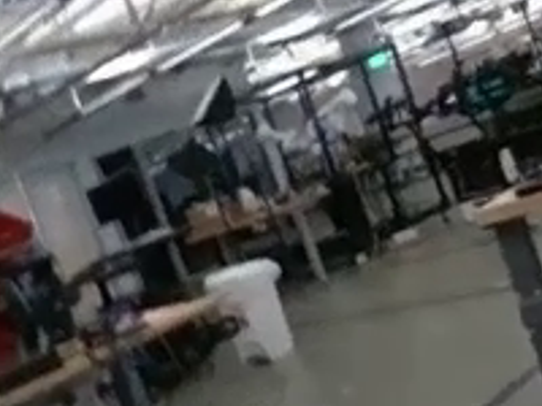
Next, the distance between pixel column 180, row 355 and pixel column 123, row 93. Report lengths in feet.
5.4ft

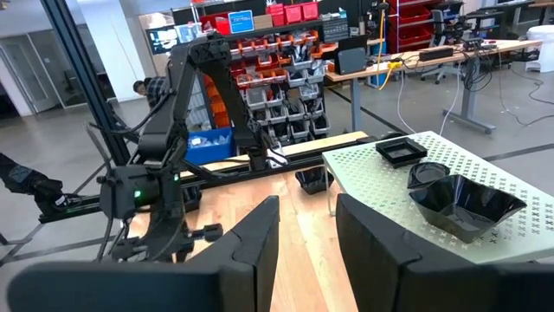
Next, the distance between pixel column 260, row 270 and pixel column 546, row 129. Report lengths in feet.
10.9ft

